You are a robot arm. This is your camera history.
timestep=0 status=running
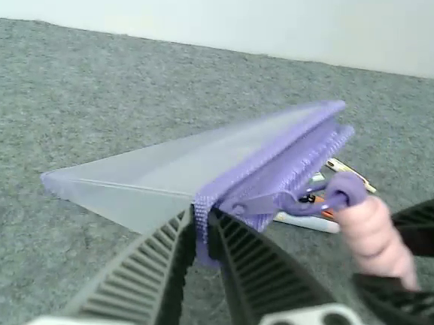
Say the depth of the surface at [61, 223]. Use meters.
approximately 0.275 m
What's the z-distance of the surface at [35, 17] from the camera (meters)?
approximately 0.434 m
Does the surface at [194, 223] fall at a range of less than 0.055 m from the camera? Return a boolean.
false
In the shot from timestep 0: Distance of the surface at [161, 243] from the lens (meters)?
approximately 0.102 m
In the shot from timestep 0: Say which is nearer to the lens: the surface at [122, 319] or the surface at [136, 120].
the surface at [122, 319]
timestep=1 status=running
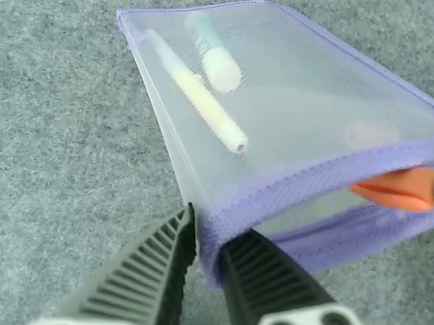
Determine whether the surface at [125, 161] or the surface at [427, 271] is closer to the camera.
the surface at [125, 161]
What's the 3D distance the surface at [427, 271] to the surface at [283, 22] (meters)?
approximately 0.255 m
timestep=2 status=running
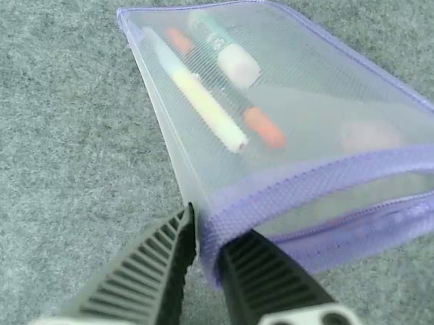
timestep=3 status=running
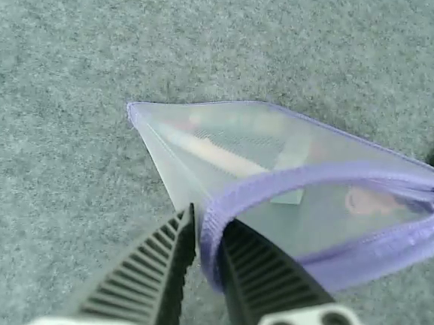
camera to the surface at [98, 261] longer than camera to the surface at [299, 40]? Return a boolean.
false
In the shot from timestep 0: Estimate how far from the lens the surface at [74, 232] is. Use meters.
approximately 0.272 m
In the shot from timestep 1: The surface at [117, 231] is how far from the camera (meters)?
approximately 0.264 m
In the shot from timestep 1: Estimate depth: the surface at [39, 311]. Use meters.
approximately 0.257 m
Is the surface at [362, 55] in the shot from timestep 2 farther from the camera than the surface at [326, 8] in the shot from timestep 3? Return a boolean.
false
